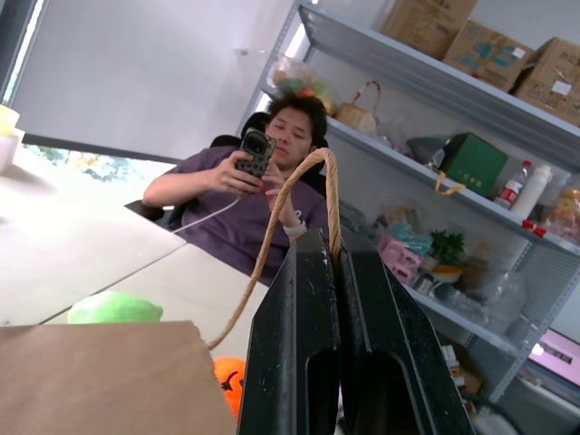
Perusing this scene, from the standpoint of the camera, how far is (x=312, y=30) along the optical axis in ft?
4.958

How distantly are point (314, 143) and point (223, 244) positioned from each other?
43.1cm

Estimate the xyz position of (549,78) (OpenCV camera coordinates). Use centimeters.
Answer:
(93.0, -49.9, 126.2)

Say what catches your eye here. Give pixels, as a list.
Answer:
- tan cord handle (288, 185)

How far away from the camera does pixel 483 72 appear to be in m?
1.297

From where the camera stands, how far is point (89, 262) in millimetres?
454

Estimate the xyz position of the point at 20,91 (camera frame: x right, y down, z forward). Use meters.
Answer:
(-0.621, -0.290, 0.814)

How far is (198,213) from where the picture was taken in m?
1.038

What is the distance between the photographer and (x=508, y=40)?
1.279 metres

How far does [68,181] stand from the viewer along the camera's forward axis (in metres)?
0.649

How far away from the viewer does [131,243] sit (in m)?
0.563

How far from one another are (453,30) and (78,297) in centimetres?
146.8

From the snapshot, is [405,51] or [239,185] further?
[405,51]

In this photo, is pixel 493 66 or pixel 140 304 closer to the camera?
pixel 140 304

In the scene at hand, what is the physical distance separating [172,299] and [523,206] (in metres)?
1.417

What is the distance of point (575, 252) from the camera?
1339mm

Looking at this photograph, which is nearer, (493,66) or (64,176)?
(64,176)

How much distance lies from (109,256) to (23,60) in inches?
24.52
